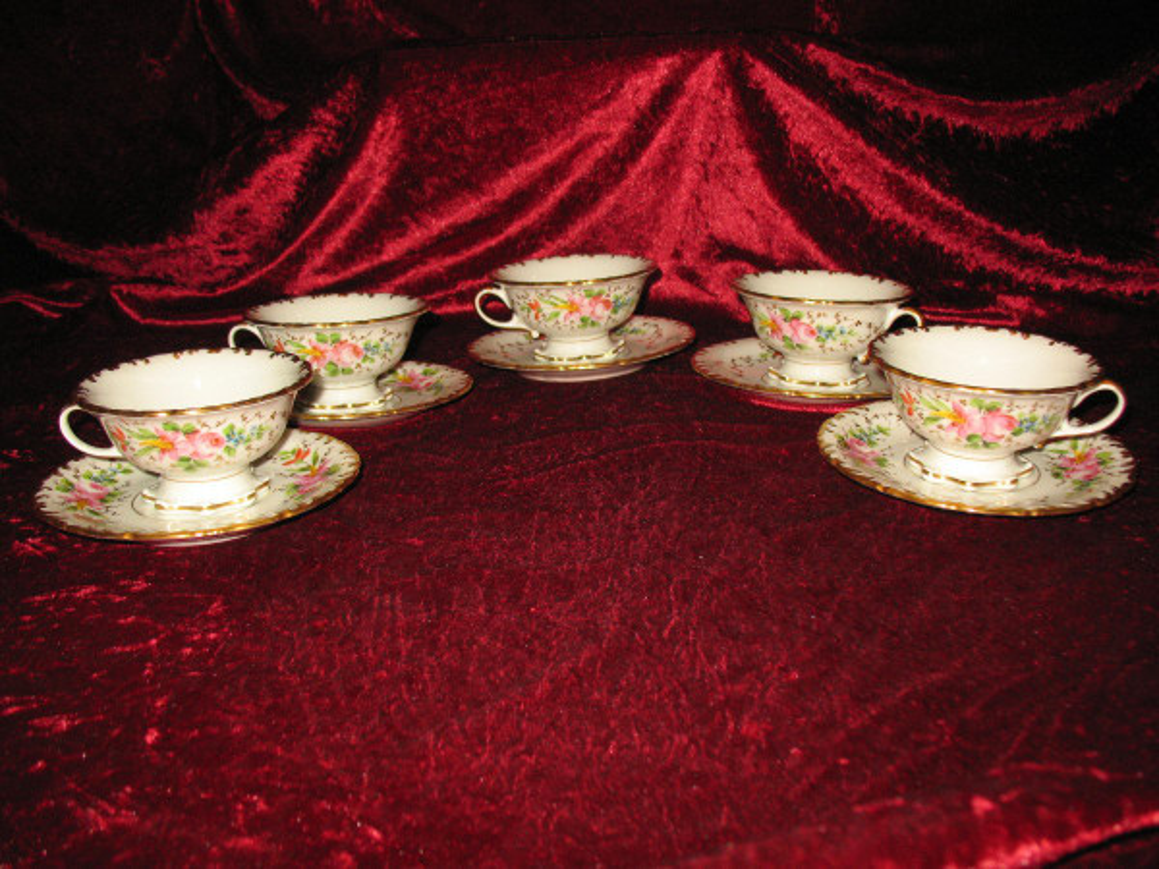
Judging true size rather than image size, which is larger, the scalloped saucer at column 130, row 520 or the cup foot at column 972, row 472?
the scalloped saucer

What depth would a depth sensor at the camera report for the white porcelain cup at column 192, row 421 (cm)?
around 51 cm

